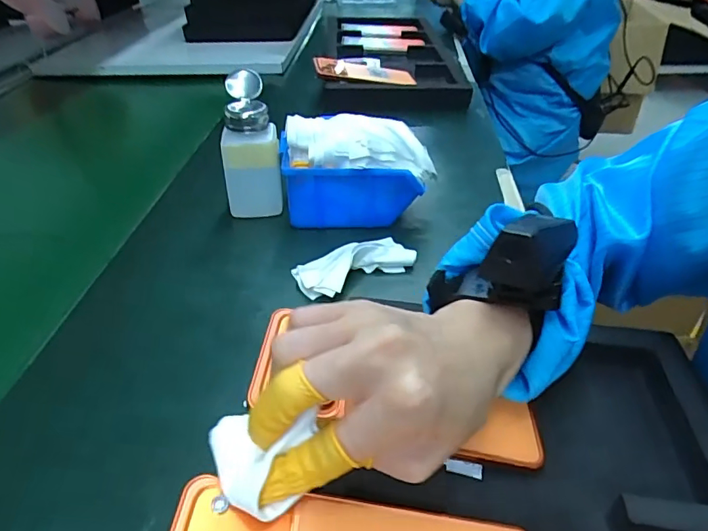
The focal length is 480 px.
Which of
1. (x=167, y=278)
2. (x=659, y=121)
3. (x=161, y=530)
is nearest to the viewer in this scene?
(x=161, y=530)

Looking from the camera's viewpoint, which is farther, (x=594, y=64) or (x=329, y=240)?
(x=594, y=64)

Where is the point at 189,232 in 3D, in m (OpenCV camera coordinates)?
(-0.160, -0.032, 0.468)

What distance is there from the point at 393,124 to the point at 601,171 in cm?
21.4

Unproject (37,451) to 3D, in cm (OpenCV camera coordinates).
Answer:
(-18.0, 10.5, 27.3)

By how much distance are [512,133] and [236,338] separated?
0.945 meters

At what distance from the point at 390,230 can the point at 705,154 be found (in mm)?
252

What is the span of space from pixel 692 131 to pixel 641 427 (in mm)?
174

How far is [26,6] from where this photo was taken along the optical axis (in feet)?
2.889

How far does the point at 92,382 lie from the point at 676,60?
8.870 ft

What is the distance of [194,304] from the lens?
15.06 inches

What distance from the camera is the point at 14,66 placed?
79.2cm

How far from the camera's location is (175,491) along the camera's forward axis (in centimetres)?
26.4

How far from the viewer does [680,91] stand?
2.278m

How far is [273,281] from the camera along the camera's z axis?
40.5 cm

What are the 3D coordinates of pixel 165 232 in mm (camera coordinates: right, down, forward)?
(-179, -31, 457)

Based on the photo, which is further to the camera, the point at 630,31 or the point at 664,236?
the point at 630,31

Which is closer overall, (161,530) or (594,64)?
(161,530)

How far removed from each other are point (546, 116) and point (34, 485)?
3.700ft

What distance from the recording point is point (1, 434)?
281 millimetres

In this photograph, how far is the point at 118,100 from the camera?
34.31 inches

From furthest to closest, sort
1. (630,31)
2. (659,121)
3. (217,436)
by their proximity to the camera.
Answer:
(659,121) → (630,31) → (217,436)

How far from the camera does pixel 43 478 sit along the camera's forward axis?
0.262 meters
